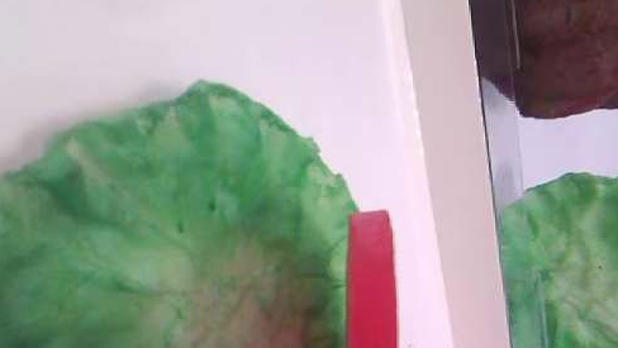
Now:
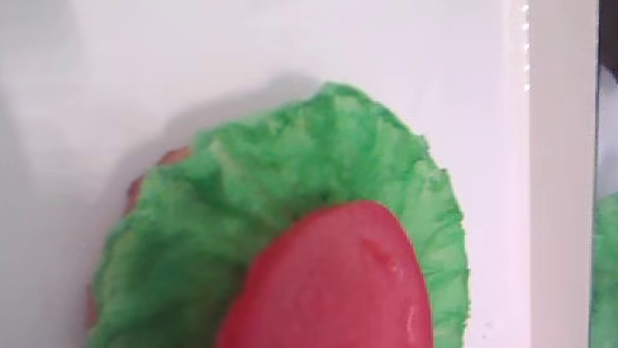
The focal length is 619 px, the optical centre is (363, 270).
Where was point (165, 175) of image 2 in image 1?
[14, 180]
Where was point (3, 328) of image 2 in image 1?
out of view
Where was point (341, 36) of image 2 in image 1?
[213, 45]
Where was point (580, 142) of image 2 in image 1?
[473, 149]
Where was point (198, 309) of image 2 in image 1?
[70, 338]
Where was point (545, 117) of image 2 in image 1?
[435, 128]
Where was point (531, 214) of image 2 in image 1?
[437, 228]
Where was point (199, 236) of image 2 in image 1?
[63, 251]
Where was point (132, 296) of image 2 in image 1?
out of view
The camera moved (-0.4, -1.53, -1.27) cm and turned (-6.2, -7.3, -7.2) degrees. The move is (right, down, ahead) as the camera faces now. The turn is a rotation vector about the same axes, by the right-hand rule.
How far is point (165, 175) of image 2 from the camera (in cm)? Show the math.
In image 1: (14, 180)
Lens distortion: small
Corrected for the turn = (14, 180) rotated by (6.2, 7.3, 7.2) degrees = (122, 81)
Parallax in y = 81 - 175 = -94 px
Pixels from centre = 81 - 270 = -189 px
Depth = (focal length * move down - pixels from centre * move ahead) / parallax = (619 * (-1.53) - (-189) * (-1.27)) / (-94) = (-947.07 - 240.03) / (-94) = -1187.1 / (-94) = 12.6 cm
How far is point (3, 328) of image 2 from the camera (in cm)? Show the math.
In image 1: out of view, so can't triangulate
Depth ≈ 13.2 cm
